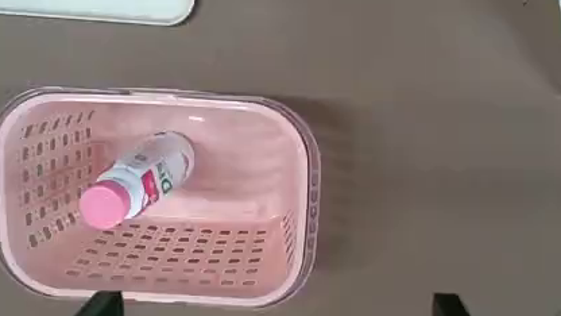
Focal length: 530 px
So between the pale pink perforated basket @ (231, 238) and the pink cap @ (105, 204), which one is the smaller item in reality?
=> the pink cap
Relative to the pink cap @ (105, 204), which way is the pale pink perforated basket @ (231, 238) in the photo: right or left?
=> right
Take the pale pink perforated basket @ (231, 238) as the reference point: in the frame, is the bottle up or down from it?
=> up
How must the bottle @ (159, 166) translate in the camera frame (left/right, up/down, forward/back) to arrive where the pink cap @ (105, 204) is?
=> left 2.2 cm, down 2.6 cm, back 8.0 cm
